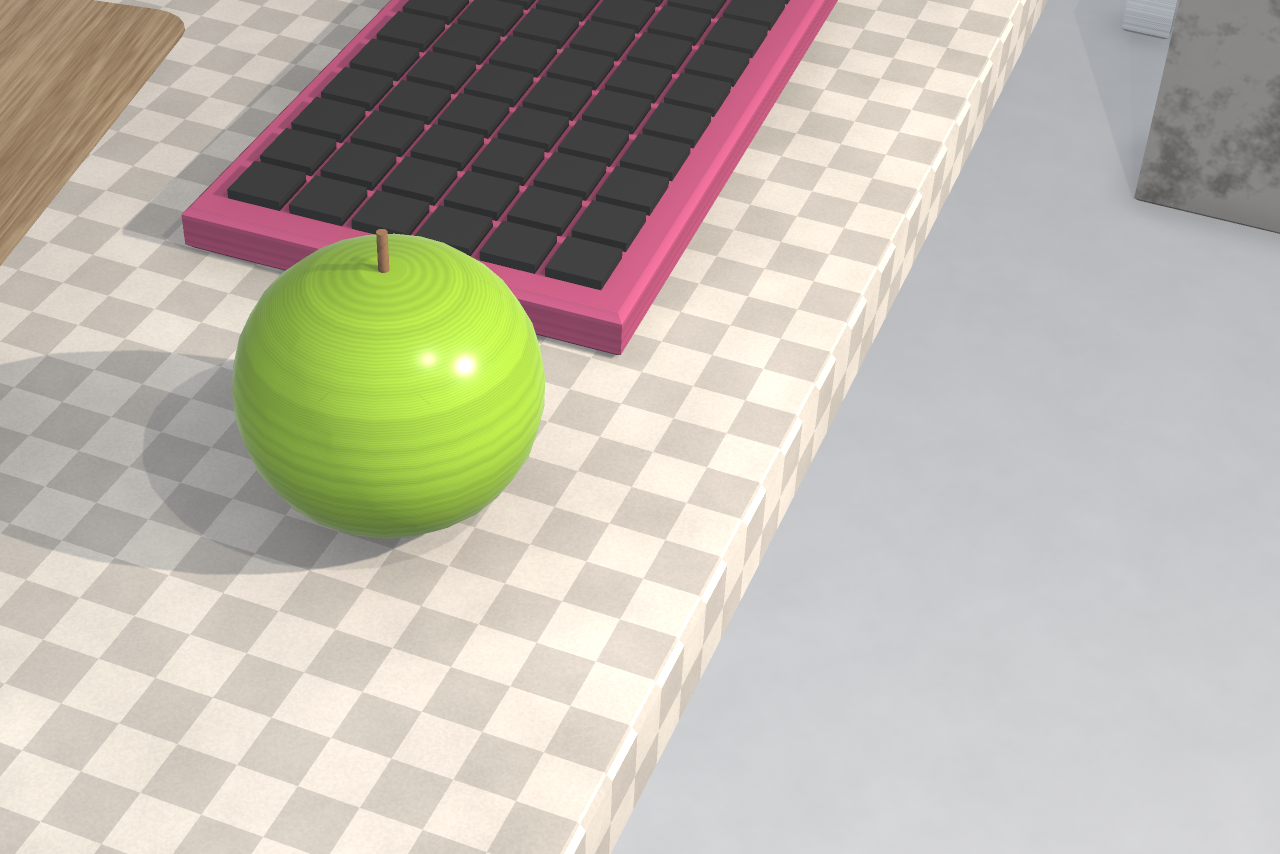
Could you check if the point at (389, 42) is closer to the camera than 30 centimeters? nope
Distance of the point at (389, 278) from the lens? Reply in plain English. The depth is 45.0 centimeters.
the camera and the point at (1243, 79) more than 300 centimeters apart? nope
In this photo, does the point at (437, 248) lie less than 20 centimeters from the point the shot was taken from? nope
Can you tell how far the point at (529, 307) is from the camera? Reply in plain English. Approximately 53.8 centimeters.
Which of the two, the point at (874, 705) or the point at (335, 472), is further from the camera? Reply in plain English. The point at (874, 705) is further.
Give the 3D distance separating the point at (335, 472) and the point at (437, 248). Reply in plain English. It comes to 5.8 centimeters.
